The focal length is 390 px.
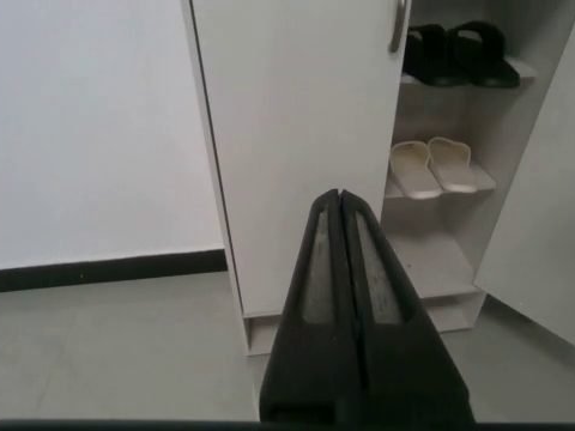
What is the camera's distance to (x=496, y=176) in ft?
2.39

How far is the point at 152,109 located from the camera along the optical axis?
0.79m

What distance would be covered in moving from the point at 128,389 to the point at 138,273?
0.968 ft

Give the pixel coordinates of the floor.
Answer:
(82,346)

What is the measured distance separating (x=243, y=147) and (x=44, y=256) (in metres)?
0.72

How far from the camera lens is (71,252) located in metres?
0.98

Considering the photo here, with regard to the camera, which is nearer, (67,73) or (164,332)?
(67,73)

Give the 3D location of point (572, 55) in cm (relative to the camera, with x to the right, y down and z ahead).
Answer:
(38.9, -21.9, 51.7)

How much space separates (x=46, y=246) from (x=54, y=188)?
6.84 inches

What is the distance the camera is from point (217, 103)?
490 millimetres

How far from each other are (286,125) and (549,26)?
42.2 cm

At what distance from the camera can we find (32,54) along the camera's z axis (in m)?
0.71

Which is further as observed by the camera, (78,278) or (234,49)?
(78,278)

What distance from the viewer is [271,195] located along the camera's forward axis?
1.933 feet

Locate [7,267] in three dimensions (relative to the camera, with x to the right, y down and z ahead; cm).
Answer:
(-67.7, 12.7, 98.5)

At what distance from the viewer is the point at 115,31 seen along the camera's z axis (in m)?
0.70

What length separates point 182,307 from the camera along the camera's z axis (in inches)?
38.61

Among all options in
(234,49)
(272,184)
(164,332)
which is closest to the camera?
(234,49)
